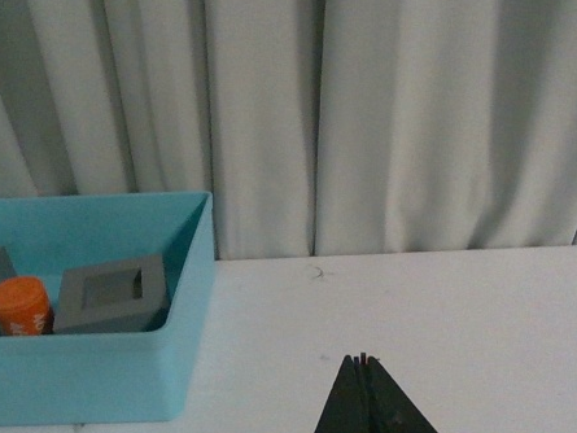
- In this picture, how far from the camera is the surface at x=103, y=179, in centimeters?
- 56.5 centimeters
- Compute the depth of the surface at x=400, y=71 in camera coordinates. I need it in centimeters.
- 50.8 centimeters
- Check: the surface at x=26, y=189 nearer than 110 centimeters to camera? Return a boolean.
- true
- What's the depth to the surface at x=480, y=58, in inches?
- 20.5 inches
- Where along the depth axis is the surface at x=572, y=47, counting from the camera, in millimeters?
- 501 millimeters
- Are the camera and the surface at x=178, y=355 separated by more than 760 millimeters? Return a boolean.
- false
